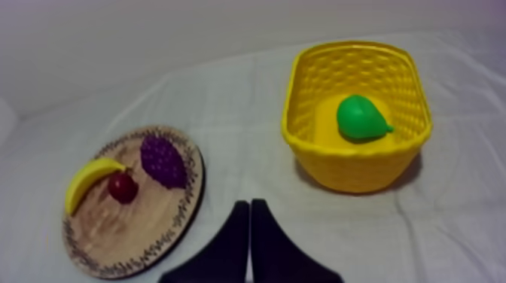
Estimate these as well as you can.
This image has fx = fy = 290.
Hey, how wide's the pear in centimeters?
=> Looks like 6.6 cm.
